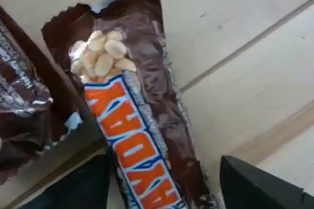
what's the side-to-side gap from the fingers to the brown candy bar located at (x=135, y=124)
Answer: Left by 11 millimetres.
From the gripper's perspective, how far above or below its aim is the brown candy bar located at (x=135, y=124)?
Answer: Up by 23 millimetres.
